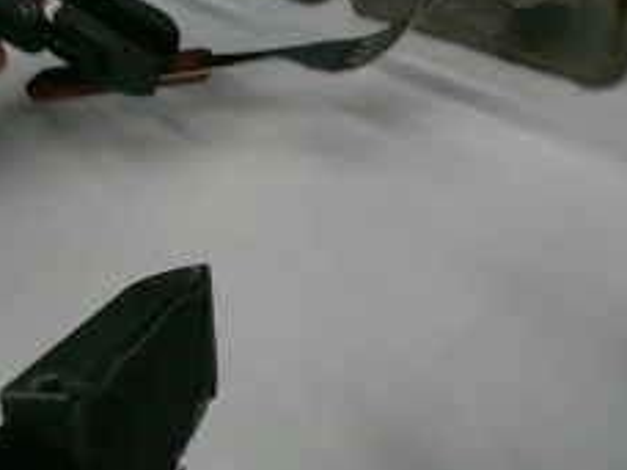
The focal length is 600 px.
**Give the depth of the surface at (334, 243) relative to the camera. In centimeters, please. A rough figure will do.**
20 cm.

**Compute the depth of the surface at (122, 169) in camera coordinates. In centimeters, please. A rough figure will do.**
28 cm.

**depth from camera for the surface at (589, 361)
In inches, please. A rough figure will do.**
6 in.

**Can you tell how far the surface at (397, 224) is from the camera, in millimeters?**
201 mm.

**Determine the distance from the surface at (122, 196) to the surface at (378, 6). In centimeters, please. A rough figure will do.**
14 cm.

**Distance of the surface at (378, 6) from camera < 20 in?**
Yes.

